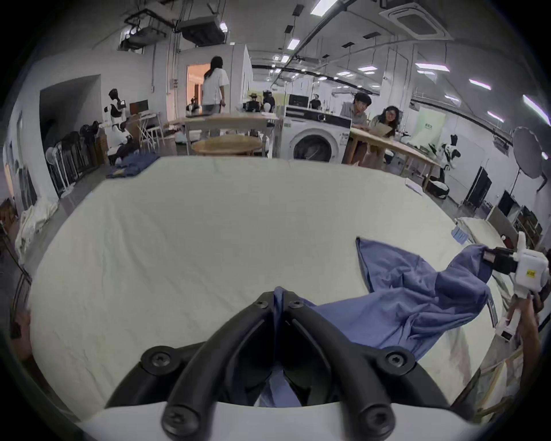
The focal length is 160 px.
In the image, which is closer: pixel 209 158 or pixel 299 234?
pixel 299 234

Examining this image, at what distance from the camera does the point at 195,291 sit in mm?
253

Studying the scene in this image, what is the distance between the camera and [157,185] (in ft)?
1.66

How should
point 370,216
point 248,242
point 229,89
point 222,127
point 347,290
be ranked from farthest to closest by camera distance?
1. point 229,89
2. point 222,127
3. point 370,216
4. point 248,242
5. point 347,290

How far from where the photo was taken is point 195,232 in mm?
361

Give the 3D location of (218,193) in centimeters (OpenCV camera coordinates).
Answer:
(-18.4, -8.8, 50.2)

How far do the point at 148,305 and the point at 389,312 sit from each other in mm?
407

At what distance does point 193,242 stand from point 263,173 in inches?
16.65

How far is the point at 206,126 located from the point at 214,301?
136.4cm

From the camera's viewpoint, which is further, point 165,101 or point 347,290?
point 165,101

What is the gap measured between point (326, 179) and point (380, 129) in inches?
61.35

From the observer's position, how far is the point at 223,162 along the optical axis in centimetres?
73.4

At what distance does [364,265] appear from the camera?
32.5cm

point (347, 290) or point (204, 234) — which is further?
point (204, 234)

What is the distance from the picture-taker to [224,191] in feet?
1.68

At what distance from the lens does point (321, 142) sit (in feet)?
4.13

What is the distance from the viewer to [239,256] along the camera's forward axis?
0.33 meters

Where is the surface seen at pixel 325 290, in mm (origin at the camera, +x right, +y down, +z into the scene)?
(95, 133, 287)

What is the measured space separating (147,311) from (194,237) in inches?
7.66

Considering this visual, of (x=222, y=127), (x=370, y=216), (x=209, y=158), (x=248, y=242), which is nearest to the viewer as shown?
(x=248, y=242)

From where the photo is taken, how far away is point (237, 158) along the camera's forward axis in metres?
0.80

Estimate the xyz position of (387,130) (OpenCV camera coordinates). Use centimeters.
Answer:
(134.4, -109.5, 147.5)

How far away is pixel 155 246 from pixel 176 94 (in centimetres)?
653.4
